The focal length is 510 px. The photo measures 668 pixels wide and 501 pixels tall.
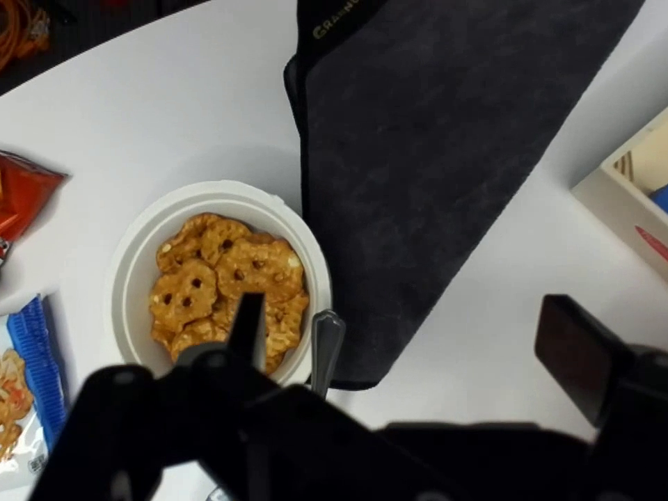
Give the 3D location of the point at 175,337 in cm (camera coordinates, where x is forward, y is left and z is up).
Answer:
(34.5, 10.9, -6.0)

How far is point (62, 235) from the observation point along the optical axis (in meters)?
0.410

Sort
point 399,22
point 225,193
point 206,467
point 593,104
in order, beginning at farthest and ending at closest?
point 399,22 → point 593,104 → point 225,193 → point 206,467

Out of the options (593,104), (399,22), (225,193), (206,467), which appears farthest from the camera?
(399,22)

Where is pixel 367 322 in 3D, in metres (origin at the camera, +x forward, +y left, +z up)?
(0.347, -0.022, -0.049)

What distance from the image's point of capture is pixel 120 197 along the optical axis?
40.5cm

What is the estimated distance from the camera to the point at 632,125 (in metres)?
0.347

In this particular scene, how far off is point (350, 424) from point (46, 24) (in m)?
1.645

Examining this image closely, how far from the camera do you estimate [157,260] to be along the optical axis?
353 millimetres

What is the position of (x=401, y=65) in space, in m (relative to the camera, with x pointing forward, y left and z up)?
(0.370, -0.048, 0.133)

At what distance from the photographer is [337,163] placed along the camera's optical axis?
36.8cm

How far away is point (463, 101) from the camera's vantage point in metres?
0.357

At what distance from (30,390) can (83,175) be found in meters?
0.175

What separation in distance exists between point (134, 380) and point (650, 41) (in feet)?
1.274

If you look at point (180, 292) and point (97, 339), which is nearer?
point (180, 292)

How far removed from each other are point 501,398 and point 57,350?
1.101 ft

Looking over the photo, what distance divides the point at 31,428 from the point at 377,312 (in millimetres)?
269

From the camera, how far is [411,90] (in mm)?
366

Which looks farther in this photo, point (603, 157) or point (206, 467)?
point (603, 157)

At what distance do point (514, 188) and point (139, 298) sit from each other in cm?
26.5

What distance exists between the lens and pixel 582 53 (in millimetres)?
347

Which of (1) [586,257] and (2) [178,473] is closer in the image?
(1) [586,257]

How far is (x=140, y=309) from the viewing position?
0.348 m
